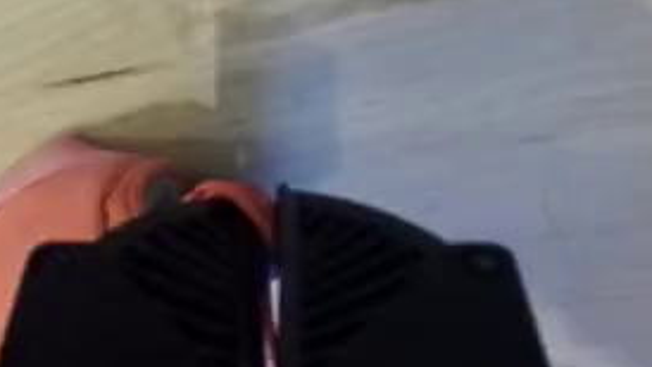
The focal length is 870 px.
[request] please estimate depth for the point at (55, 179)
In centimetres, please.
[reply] 24.3 cm.
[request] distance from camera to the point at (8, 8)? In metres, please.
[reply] 0.245 m.
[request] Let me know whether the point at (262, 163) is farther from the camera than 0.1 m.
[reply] Yep.
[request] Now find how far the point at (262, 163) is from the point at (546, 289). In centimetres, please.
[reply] 9.2 cm.
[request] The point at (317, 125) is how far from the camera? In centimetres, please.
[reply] 25.1 cm.
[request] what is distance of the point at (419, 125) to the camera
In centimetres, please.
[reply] 24.7 cm.
